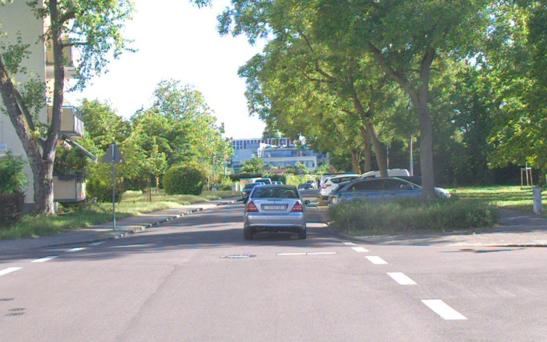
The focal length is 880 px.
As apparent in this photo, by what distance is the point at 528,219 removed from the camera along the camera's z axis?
88.4 ft

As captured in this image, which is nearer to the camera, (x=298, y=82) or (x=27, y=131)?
(x=27, y=131)

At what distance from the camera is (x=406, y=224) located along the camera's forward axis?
2480 centimetres

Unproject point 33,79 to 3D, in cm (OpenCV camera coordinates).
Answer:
(-1006, -364, 3732)

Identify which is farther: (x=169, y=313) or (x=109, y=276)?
(x=109, y=276)

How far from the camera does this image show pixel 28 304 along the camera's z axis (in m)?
11.7

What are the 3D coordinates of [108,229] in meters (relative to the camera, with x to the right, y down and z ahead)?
(-6.06, 2.05, 32.62)

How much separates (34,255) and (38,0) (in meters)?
19.1

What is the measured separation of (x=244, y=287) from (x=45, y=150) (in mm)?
24366

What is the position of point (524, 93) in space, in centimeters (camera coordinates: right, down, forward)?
(1480, -436, 5204)

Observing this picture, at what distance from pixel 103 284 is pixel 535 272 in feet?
22.1

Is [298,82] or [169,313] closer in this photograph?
[169,313]

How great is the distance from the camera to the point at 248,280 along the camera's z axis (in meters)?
13.8

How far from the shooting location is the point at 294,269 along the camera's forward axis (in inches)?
596

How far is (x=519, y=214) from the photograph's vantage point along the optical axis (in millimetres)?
29625

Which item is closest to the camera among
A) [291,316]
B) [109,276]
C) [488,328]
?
[488,328]

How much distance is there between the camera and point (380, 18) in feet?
95.7

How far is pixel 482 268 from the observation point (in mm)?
14575

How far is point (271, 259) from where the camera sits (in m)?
17.3

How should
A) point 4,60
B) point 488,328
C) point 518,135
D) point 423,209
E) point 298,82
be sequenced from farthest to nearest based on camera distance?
point 518,135, point 298,82, point 4,60, point 423,209, point 488,328

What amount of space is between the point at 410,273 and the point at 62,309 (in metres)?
5.67

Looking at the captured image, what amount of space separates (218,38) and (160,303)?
18.0m

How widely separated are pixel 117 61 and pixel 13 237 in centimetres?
1135
